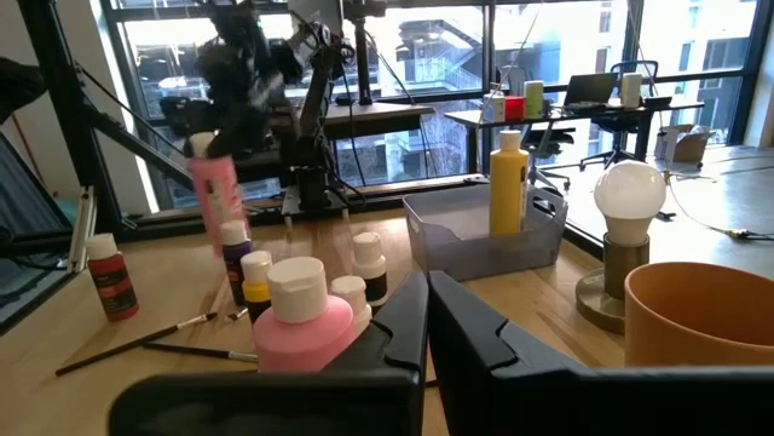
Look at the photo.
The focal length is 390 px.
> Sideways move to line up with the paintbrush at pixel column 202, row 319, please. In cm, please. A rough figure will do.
23 centimeters to the left
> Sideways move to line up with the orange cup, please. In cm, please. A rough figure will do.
18 centimeters to the right
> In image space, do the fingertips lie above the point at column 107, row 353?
Yes
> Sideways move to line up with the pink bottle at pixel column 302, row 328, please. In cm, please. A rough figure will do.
5 centimeters to the left
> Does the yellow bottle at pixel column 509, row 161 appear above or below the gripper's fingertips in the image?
Above
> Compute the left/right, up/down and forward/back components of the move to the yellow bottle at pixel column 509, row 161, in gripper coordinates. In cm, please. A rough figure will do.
13 centimeters to the right; 5 centimeters down; 38 centimeters forward
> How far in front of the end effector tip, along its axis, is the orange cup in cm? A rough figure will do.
Roughly 12 centimeters
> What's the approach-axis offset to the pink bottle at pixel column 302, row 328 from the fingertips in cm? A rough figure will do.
Roughly 6 centimeters
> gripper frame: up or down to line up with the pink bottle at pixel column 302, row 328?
Down
